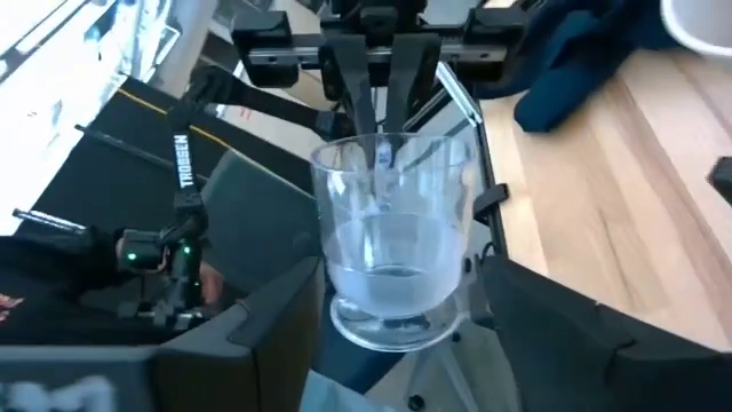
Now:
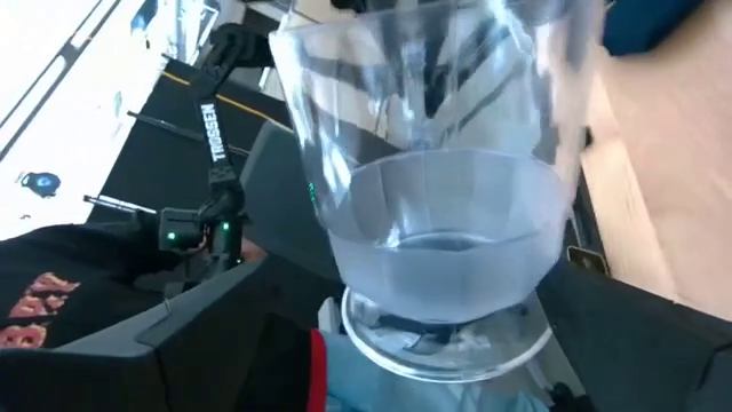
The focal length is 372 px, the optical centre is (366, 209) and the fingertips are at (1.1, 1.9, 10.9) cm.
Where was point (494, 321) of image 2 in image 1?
[424, 316]
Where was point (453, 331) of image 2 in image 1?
[401, 322]
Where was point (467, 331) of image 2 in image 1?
[409, 322]
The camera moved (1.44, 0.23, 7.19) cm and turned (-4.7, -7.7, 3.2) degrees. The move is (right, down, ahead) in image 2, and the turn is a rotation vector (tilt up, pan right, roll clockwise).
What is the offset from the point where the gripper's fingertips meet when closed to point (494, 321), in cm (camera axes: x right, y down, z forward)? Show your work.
In image 1: (424, 316)
Lens distortion: small
Without the rotation = (424, 316) rotated by (4.7, 7.7, -3.2) degrees = (480, 282)
Shift in y = 282 − 321 = -39 px
Pixels from centre = 282 − 209 = 73 px
Depth = (focal length × move down − pixels from centre × move ahead) ÷ shift = (372 × 0.23 − 73 × 7.19) ÷ (-39) = (85.56 − 524.87) ÷ (-39) = -439.31 ÷ (-39) = 11.3 cm
Right of the camera = (x − centre x) × depth ÷ focal length = (494 − 366) × 11.3 ÷ 372 = 3.9 cm
Down from the camera = (y − centre y) × depth ÷ focal length = (321 − 209) × 11.3 ÷ 372 = 3.4 cm
Offset = (right, down, depth) − fingertips = (3.9, 3.4, 11.3) − (1.1, 1.9, 10.9) = (2.8, 1.5, 0.4) cm
Between the fingers? maybe
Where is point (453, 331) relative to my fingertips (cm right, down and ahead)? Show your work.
In image 1: (401, 322)
Lens distortion: small
Without the rotation = (401, 322) rotated by (4.7, 7.7, -3.2) degrees = (457, 288)
Shift in y = 288 − 331 = -43 px
Pixels from centre = 288 − 209 = 79 px
Depth = (focal length × move down − pixels from centre × move ahead) ÷ shift = (372 × 0.23 − 79 × 7.19) ÷ (-43) = (85.56 − 568.01) ÷ (-43) = -482.45 ÷ (-43) = 11.2 cm
Right of the camera = (x − centre x) × depth ÷ focal length = (453 − 366) × 11.2 ÷ 372 = 2.6 cm
Down from the camera = (y − centre y) × depth ÷ focal length = (331 − 209) × 11.2 ÷ 372 = 3.7 cm
Offset = (right, down, depth) − fingertips = (2.6, 3.7, 11.2) − (1.1, 1.9, 10.9) = (1.5, 1.8, 0.3) cm
Between the fingers? no
